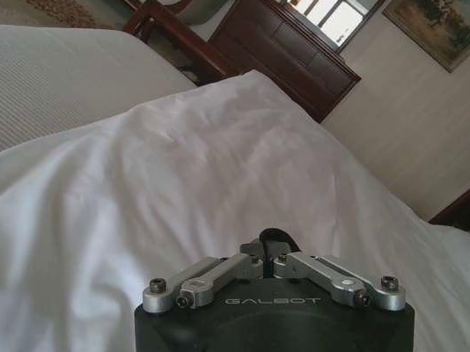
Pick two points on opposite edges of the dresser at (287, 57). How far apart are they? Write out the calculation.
True size ≈ 114.5 cm
Edge pixels: (228, 13), (342, 98)
Apparent size = √((342 - 228)² + (98 - 13)²) = 142 px
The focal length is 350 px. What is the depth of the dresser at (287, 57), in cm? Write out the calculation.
Depth = focal length × true size / apparent size = 350 × 114.5 / 142 = 282.2 cm
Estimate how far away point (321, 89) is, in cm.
281.7
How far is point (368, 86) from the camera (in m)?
3.175
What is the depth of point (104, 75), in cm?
94.3
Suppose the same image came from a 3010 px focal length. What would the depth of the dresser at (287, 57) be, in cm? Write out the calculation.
Depth = focal length × true size / apparent size = 3010 × 114.5 / 142 = 2427.1 cm
